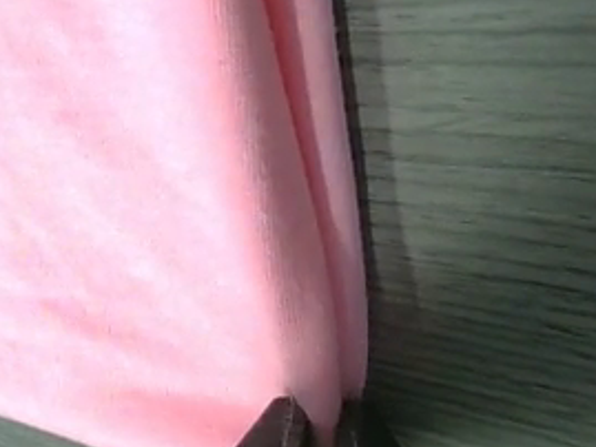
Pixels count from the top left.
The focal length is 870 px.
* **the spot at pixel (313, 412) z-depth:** 13.4cm.
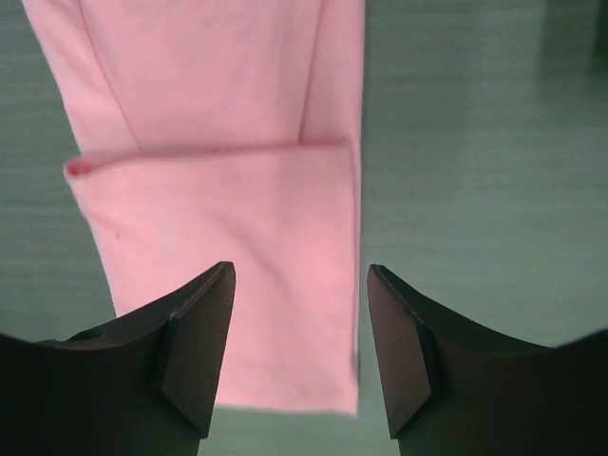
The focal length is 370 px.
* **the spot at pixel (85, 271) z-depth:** 31.6cm.
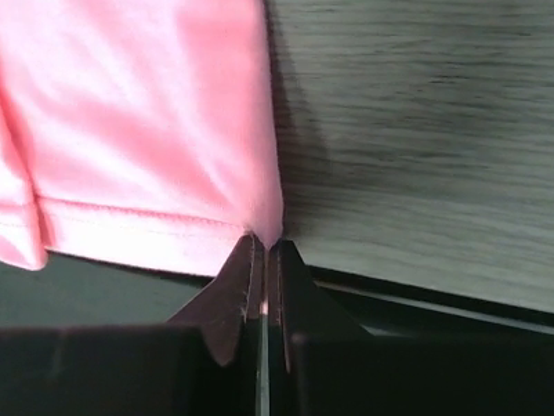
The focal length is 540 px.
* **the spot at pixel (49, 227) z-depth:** 19.5cm.
